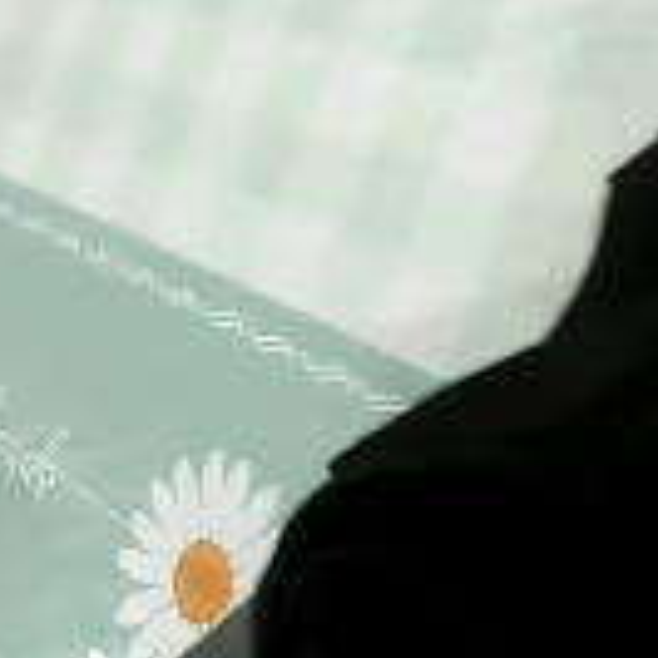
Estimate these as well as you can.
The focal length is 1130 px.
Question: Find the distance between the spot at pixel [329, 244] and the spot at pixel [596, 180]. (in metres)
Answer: 0.121 metres.

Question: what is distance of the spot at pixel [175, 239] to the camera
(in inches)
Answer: 21.4 inches.

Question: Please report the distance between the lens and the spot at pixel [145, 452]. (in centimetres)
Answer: 52.7 centimetres.

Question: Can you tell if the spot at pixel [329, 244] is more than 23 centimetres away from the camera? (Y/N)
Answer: Y.

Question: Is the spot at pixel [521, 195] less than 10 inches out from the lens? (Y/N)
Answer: N.

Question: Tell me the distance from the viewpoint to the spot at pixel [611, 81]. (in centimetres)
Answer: 42.6 centimetres.

